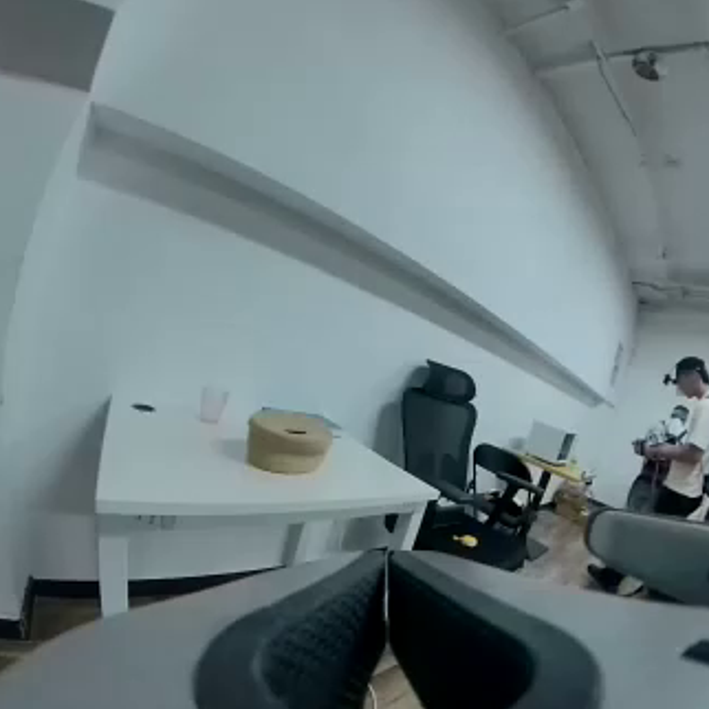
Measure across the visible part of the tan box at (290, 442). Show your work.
Real size ~ 19.3 cm
Edge pixels: (247, 437), (328, 448)
Size in the image = sqrt((328 - 247)**2 + (448 - 437)**2) = 82 px
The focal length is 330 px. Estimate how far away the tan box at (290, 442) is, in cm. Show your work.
Depth = focal length * real size / size in the image = 330 * 19.3 / 82 = 77.7 cm
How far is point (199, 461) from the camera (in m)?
0.649
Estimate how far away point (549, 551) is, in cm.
253.5
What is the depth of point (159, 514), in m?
0.449
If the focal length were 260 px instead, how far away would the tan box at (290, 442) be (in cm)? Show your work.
Depth = focal length * real size / size in the image = 260 * 19.3 / 82 = 61.2 cm
